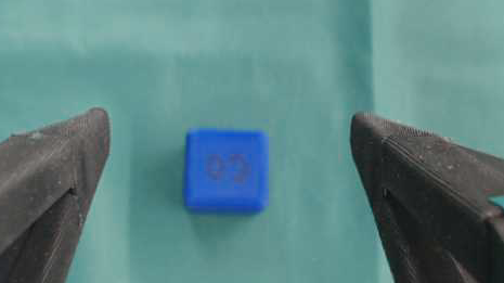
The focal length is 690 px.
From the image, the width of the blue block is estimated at 38 mm.
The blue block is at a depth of 320 mm.
